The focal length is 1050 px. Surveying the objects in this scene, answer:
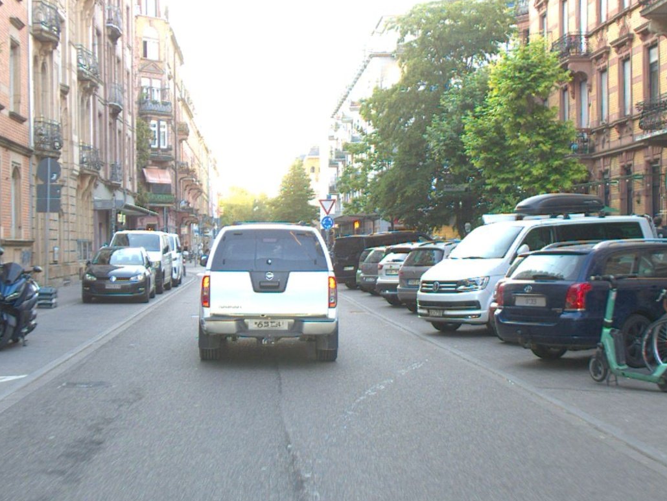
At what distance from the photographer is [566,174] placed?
3636cm

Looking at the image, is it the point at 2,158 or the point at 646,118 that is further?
the point at 646,118

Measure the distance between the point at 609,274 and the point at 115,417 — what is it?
5563 mm

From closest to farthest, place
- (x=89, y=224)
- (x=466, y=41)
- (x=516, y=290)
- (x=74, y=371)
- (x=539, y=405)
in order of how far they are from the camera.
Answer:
1. (x=539, y=405)
2. (x=74, y=371)
3. (x=516, y=290)
4. (x=89, y=224)
5. (x=466, y=41)

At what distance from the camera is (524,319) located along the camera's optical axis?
13.5 m

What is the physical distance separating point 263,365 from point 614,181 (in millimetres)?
27976

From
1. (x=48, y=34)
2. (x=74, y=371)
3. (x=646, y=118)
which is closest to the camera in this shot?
(x=74, y=371)

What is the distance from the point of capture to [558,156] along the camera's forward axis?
36210 millimetres

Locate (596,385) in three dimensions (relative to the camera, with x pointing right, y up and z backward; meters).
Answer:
(2.87, -1.40, -11.65)

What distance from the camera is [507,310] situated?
1387 cm

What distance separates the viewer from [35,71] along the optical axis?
32992 mm

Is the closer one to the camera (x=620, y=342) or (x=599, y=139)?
(x=620, y=342)

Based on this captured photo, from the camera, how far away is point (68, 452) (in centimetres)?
769

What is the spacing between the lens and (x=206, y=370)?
1276 cm

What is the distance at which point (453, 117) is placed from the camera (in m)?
42.7

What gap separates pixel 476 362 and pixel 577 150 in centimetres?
2834

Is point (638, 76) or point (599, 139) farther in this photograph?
point (599, 139)

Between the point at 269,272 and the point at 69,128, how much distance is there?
89.4ft

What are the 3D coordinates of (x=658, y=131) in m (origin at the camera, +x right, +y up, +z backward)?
(9.60, 3.36, -31.62)

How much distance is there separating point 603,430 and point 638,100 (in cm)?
2525

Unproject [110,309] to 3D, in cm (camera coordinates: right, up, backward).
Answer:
(-517, -131, -2401)

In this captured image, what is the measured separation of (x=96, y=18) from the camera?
44818 mm

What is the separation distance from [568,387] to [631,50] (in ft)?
91.4
